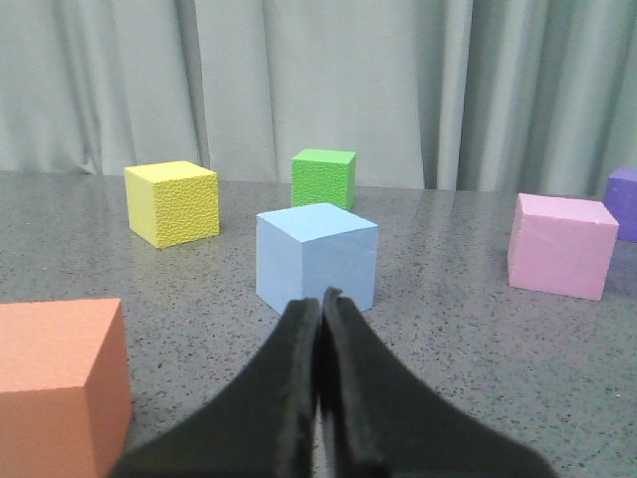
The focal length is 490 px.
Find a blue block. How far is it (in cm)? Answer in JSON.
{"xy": [315, 248], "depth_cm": 29.2}
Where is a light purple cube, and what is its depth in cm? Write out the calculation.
Location: (620, 199)
Opposite edges: (620, 168), (620, 238)
Size in the image = 238 - 168 = 70 px
Physical size ≈ 7.1 cm
Distance from the camera = focal length * physical size / size in the image = 490 * 7.1 / 70 = 49.7 cm
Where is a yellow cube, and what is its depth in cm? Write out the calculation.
Location: (173, 196)
Opposite edges: (129, 208), (218, 199)
Size in the image = sqrt((218 - 129)^2 + (208 - 199)^2) = 89 px
Physical size ≈ 8.2 cm
Distance from the camera = focal length * physical size / size in the image = 490 * 8.2 / 89 = 45.1 cm
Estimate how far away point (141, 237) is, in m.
0.444
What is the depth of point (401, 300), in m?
0.348
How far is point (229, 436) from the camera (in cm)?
6.2
